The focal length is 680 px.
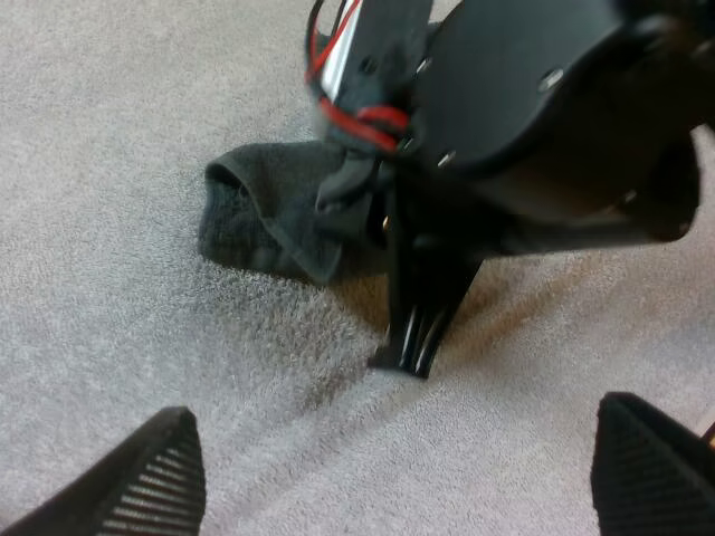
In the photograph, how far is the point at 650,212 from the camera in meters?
0.203

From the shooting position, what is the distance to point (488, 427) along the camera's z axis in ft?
1.299

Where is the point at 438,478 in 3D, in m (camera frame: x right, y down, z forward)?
(0.036, 0.109, 0.374)

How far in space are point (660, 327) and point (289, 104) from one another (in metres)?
0.295

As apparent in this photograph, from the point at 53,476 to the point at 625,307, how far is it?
0.357 metres

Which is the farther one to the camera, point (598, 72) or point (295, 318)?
point (295, 318)

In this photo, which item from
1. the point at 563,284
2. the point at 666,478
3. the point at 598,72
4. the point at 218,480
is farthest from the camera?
the point at 563,284

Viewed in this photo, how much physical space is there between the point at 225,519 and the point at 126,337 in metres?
0.111

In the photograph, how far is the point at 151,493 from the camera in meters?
0.080

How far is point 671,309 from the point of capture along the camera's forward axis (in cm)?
46.9

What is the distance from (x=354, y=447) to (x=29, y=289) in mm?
195

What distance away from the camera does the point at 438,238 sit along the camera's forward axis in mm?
265

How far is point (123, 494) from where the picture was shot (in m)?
0.073

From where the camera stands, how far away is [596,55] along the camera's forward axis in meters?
0.160

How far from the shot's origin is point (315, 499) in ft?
1.160

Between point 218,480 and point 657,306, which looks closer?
point 218,480

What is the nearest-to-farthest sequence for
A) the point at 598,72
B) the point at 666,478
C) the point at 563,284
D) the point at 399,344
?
1. the point at 666,478
2. the point at 598,72
3. the point at 399,344
4. the point at 563,284

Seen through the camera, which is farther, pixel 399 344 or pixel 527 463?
pixel 527 463

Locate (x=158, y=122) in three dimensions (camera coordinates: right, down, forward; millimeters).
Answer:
(-138, -102, 442)

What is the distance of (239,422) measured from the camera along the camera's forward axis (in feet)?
1.192

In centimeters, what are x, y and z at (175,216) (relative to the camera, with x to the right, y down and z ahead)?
(-11.9, -3.9, 41.3)

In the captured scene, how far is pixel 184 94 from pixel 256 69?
5.6 centimetres

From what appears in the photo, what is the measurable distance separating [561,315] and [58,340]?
30.0cm
